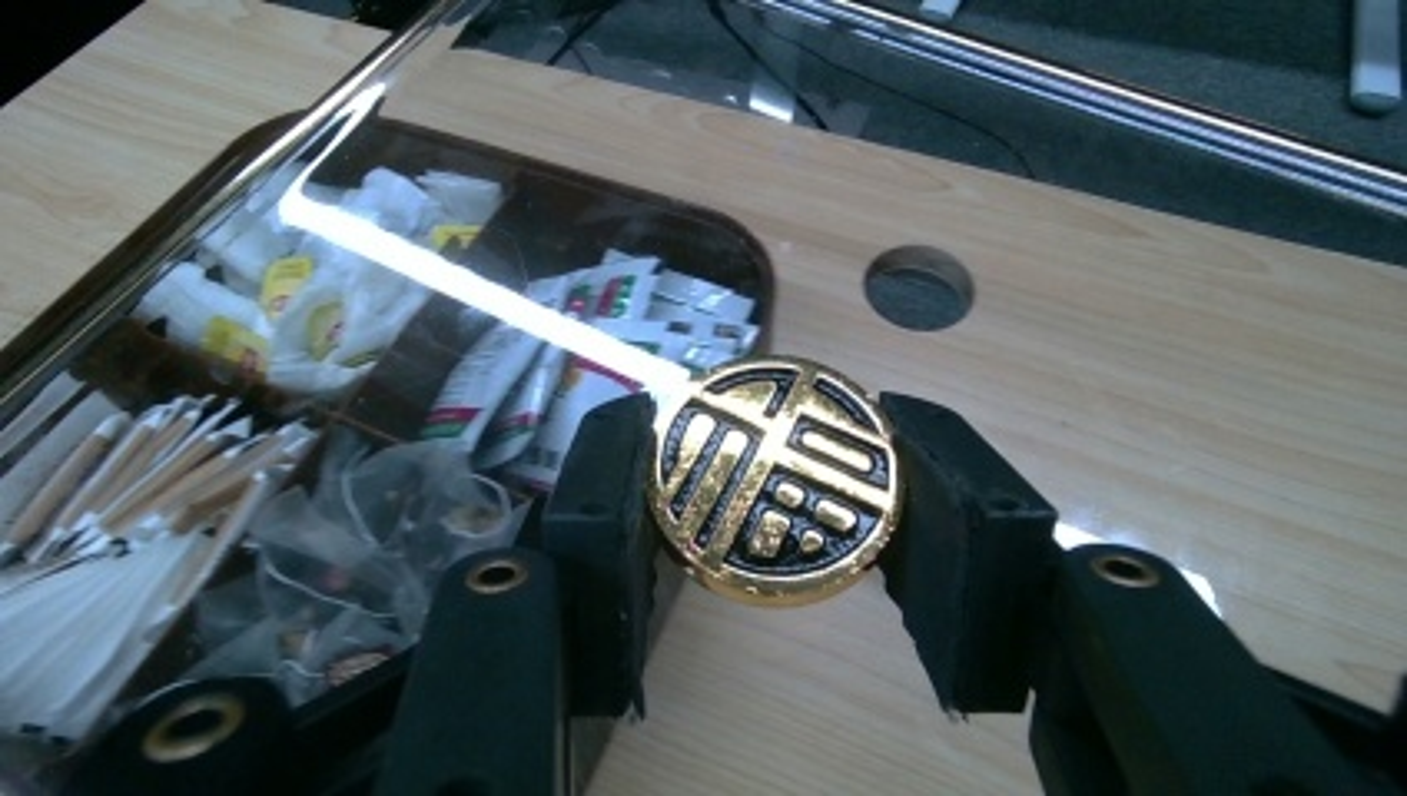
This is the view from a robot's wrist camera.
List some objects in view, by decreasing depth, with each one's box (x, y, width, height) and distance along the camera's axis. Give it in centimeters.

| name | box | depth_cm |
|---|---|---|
| brown plastic tray | [0, 113, 773, 590] | 31.2 |
| white paper-wrapped stick | [76, 398, 123, 126] | 27.3 |
| white paper-wrapped stick | [93, 401, 113, 116] | 27.0 |
| white paper-wrapped stick | [0, 415, 129, 152] | 26.7 |
| white paper-wrapped stick | [56, 405, 113, 126] | 26.0 |
| white paper-wrapped stick | [0, 391, 123, 136] | 25.7 |
| white paper-wrapped stick | [133, 431, 139, 90] | 25.2 |
| white paper-wrapped stick | [100, 418, 152, 119] | 25.0 |
| white paper-wrapped stick | [183, 425, 129, 79] | 24.4 |
| white paper-wrapped stick | [169, 464, 123, 150] | 23.8 |
| clear plastic packet | [342, 441, 179, 149] | 22.8 |
| clear plastic packet | [256, 488, 172, 142] | 22.4 |
| clear plastic packet | [192, 574, 73, 83] | 22.2 |
| clear plastic packet | [179, 617, 106, 63] | 21.7 |
| clear plastic packet | [275, 607, 136, 96] | 21.4 |

